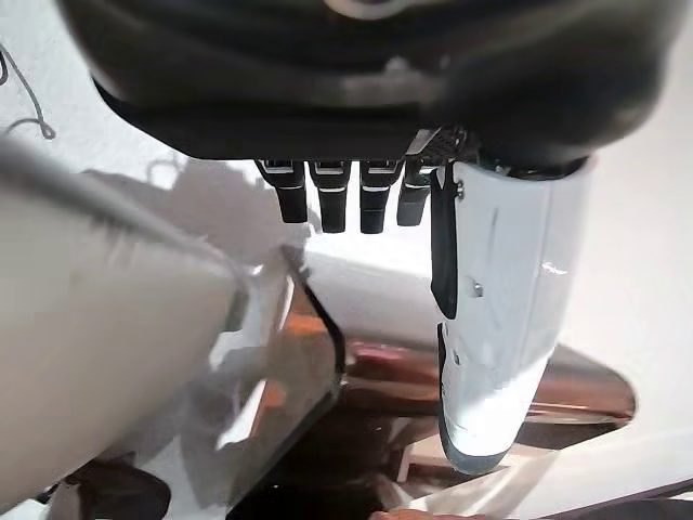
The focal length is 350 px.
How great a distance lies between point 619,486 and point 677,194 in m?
0.682

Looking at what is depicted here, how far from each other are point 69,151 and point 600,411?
63.7cm

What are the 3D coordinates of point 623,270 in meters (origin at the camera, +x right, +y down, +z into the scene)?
(0.576, 0.032, 0.764)

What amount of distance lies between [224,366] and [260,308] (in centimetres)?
9.6

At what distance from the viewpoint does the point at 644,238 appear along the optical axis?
2.565ft

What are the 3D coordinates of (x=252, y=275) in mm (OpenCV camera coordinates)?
(-158, 30, 528)

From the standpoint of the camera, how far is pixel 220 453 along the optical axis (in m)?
0.506

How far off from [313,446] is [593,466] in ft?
2.651

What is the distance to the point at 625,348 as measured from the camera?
78.0 centimetres

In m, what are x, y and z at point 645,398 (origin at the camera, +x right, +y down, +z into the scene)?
(0.668, 0.331, 0.814)

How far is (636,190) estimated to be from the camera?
76.9cm

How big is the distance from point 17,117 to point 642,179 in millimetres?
1110

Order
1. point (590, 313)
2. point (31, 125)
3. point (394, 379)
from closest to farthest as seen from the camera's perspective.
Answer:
point (394, 379)
point (31, 125)
point (590, 313)

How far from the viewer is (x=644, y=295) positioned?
0.792m

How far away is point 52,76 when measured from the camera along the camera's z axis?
448 millimetres

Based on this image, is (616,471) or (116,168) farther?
(616,471)

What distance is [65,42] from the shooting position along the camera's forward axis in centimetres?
45.3

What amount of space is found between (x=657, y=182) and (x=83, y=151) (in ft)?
3.572

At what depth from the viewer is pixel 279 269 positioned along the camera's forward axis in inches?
21.32

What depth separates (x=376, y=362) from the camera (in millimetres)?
198

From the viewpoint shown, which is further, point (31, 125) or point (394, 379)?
point (31, 125)

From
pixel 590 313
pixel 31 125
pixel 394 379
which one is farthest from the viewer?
pixel 590 313

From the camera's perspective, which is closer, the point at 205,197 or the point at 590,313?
the point at 205,197
